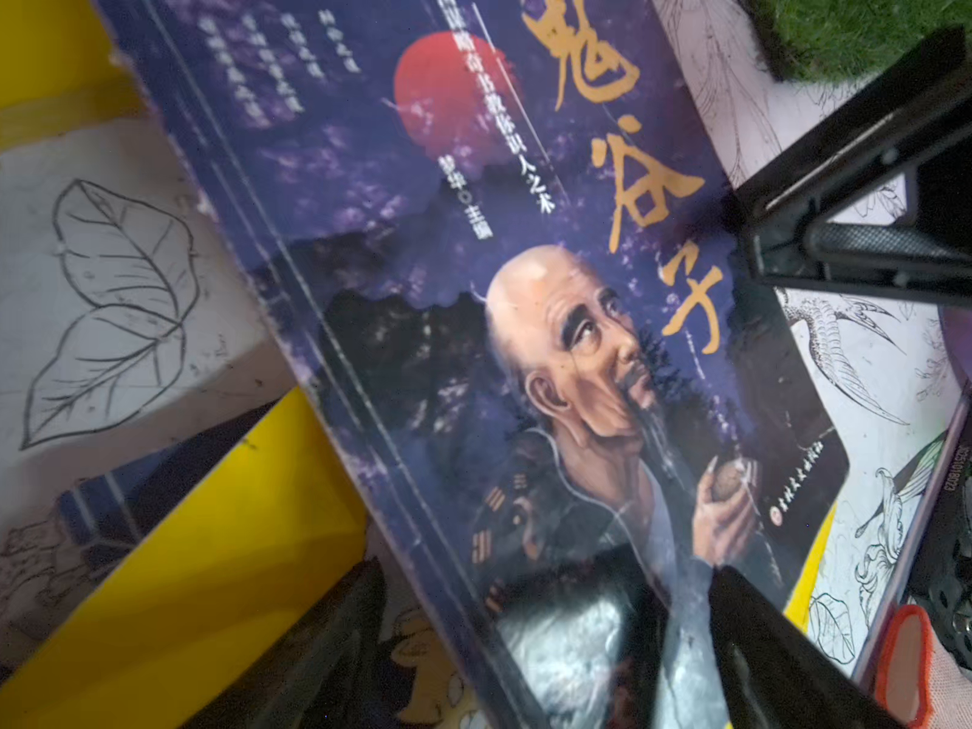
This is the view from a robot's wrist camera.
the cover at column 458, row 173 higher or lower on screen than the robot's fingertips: Higher.
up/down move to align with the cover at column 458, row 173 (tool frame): Up: 8.0 centimetres.
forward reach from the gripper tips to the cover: 4.8 centimetres.
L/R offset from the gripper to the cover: Left: 1.9 centimetres.
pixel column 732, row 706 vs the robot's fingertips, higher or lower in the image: Lower.
